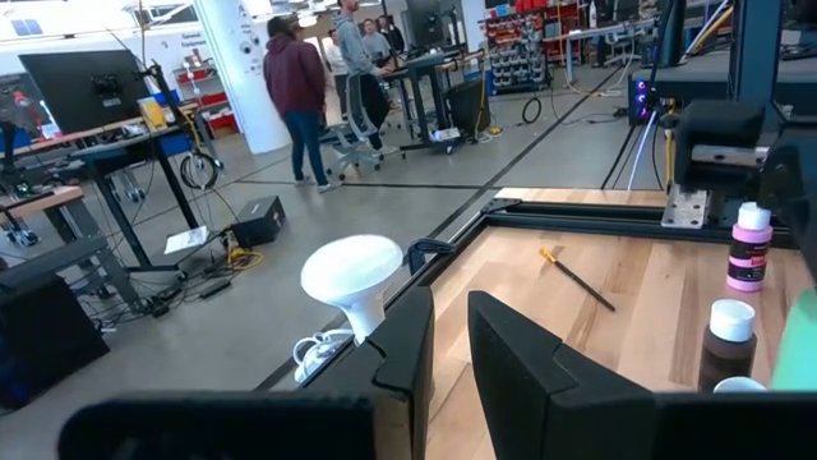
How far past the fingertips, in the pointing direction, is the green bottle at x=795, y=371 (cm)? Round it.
Around 8 centimeters to go.
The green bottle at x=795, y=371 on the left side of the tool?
No
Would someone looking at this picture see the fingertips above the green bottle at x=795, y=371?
Yes.
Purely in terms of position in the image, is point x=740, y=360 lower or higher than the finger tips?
Point x=740, y=360 is lower in the image.
